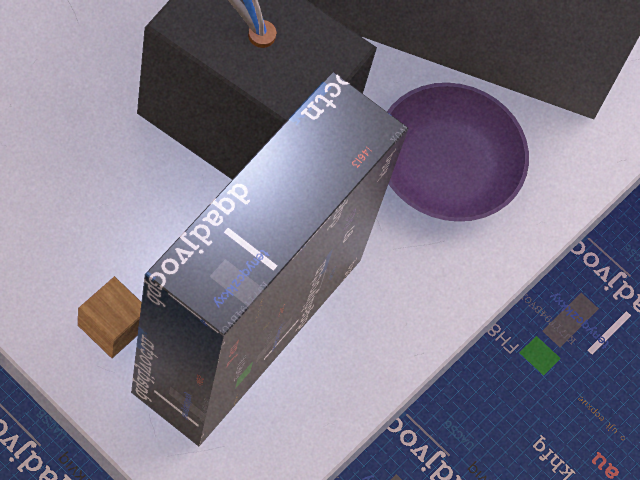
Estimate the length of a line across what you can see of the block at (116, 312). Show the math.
Actual size: about 4.1 cm
Edge pixels: (91, 338), (134, 295)
Size in pixels = sqrt((134 - 91)^2 + (338 - 295)^2) = 61 px
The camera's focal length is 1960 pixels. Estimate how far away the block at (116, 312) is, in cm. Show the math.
Distance from the camera = focal length * actual size / size in pixels = 1960 * 4.1 / 61 = 131.7 cm
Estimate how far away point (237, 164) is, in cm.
132.5
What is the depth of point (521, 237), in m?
1.361
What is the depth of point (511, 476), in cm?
225.4
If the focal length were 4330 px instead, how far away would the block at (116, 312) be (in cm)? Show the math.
Distance from the camera = focal length * actual size / size in pixels = 4330 * 4.1 / 61 = 291.0 cm
